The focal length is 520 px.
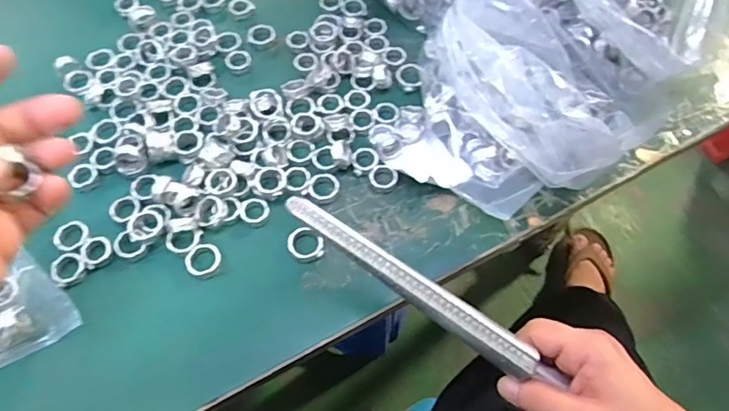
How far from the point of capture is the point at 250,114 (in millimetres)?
406

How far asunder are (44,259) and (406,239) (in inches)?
9.95

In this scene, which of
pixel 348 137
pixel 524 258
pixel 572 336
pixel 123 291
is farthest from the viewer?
pixel 524 258

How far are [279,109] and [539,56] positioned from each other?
0.20 m

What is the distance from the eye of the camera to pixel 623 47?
14.69 inches

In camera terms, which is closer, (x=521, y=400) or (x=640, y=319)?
(x=521, y=400)

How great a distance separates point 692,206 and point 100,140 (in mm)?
1326

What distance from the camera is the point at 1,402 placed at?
1.060 feet

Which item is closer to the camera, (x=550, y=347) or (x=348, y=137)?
(x=550, y=347)

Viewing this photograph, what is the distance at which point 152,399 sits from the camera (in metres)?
0.35

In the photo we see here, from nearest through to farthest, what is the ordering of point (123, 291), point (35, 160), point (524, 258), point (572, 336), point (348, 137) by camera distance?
point (35, 160)
point (572, 336)
point (123, 291)
point (348, 137)
point (524, 258)

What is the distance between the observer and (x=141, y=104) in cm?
41.6

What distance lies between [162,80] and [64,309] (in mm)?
199

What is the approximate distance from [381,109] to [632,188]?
1.02 meters

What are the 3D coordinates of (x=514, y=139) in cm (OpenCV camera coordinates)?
(9.9, -4.3, 34.2)

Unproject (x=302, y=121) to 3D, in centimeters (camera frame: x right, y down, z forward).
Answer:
(-4.9, -6.5, 40.5)

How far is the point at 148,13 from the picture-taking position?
46.0cm

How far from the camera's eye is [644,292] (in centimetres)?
113.7

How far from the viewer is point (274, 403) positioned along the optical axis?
3.236 ft

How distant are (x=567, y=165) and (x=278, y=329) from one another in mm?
222

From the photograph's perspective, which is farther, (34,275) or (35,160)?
(34,275)

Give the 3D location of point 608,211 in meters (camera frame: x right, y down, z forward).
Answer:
(0.561, 0.013, 1.201)

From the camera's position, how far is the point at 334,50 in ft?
1.46
